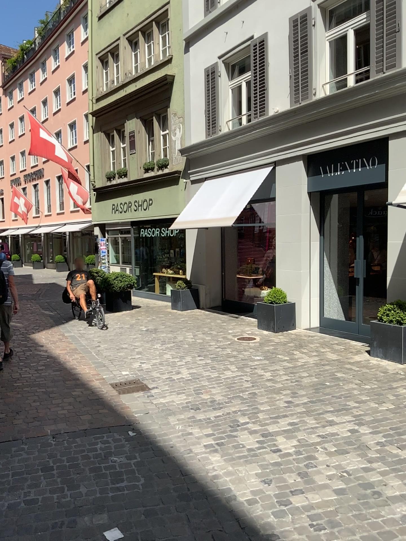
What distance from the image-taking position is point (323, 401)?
451cm

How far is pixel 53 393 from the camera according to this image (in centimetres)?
495

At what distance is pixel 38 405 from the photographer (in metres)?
4.58

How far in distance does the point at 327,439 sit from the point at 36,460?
7.56ft

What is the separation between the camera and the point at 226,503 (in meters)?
2.88

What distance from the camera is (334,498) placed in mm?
2912

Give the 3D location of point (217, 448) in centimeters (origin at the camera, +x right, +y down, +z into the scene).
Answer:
(11, 143, 359)

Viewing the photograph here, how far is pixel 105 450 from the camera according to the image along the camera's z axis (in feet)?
11.7

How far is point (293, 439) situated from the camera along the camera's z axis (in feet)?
12.2

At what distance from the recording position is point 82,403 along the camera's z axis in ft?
15.2

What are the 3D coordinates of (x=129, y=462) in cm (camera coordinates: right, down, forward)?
(-56, 145, 336)

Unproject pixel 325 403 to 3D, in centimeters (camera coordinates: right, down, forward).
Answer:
(121, 133, 447)

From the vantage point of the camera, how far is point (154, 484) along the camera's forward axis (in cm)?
307

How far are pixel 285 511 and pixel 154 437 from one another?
1.37 metres
